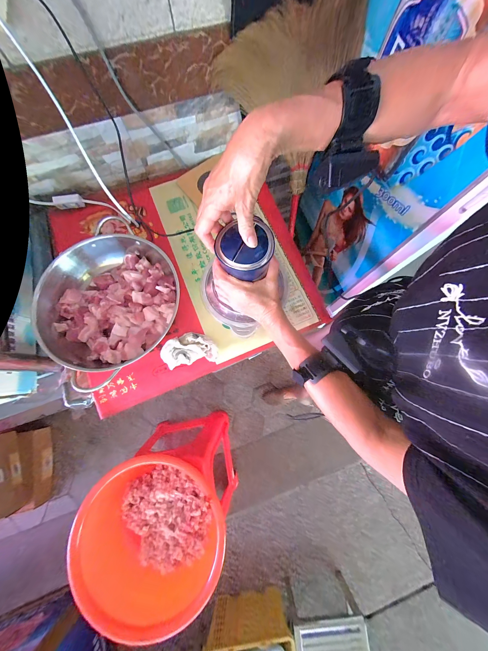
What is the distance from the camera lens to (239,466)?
1064mm

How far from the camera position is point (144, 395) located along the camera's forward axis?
46.8 centimetres

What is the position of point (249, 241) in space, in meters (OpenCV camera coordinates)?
(0.008, -0.116, 0.290)

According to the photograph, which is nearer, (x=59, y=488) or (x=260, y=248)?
(x=260, y=248)

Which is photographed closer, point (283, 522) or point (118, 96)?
point (118, 96)

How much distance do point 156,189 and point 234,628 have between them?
1.581 metres

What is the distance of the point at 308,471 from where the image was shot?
108.7 cm

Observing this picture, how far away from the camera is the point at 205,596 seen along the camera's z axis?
50.7 cm

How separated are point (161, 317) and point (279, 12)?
0.630 m

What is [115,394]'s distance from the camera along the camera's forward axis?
47.3cm

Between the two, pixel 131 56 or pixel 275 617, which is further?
pixel 275 617

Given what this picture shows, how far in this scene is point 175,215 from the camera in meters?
0.576

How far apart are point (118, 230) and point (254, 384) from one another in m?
0.941

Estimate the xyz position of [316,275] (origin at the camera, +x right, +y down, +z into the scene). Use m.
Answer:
(0.320, -0.221, 0.929)

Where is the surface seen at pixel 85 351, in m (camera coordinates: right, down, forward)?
(-0.352, 0.058, 0.470)

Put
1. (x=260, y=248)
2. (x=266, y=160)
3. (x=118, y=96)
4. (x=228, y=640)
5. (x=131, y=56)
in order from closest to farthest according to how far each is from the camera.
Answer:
(x=266, y=160)
(x=260, y=248)
(x=131, y=56)
(x=118, y=96)
(x=228, y=640)

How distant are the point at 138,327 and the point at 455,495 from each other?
0.532 metres

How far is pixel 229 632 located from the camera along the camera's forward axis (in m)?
0.808

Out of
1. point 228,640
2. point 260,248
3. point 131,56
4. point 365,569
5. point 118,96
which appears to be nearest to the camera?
point 260,248

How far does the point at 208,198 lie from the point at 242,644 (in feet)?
4.587

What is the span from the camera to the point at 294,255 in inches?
21.96

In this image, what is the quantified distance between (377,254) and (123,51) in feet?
2.311

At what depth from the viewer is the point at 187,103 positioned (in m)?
0.491
